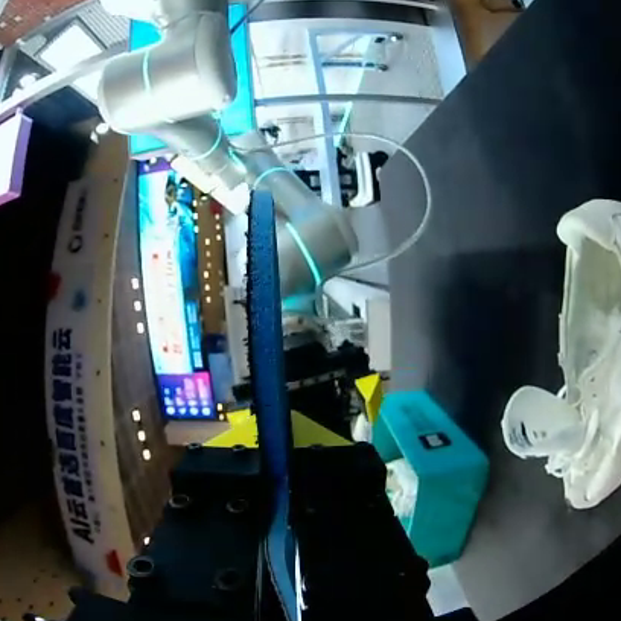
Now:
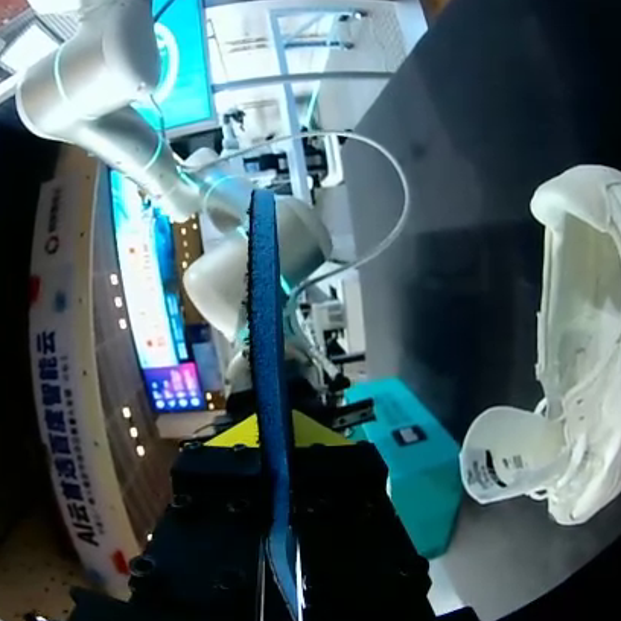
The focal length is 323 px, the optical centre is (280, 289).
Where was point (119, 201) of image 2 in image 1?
[145, 207]
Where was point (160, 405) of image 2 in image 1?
[171, 412]
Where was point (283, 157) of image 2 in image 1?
[316, 174]
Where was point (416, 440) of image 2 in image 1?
[441, 445]
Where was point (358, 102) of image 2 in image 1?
[390, 125]
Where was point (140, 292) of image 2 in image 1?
[160, 298]
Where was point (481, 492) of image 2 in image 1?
[523, 447]
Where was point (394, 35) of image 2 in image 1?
[429, 60]
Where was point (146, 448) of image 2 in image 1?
[153, 452]
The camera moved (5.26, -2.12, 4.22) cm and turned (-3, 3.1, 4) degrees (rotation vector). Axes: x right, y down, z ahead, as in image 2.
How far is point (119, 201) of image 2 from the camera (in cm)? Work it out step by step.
In image 1: (145, 207)
Lens distortion: too large to triangulate
Depth: about 562.6 cm
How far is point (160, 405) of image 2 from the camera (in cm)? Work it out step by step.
In image 1: (171, 412)
Lens distortion: too large to triangulate
Depth: about 641.5 cm
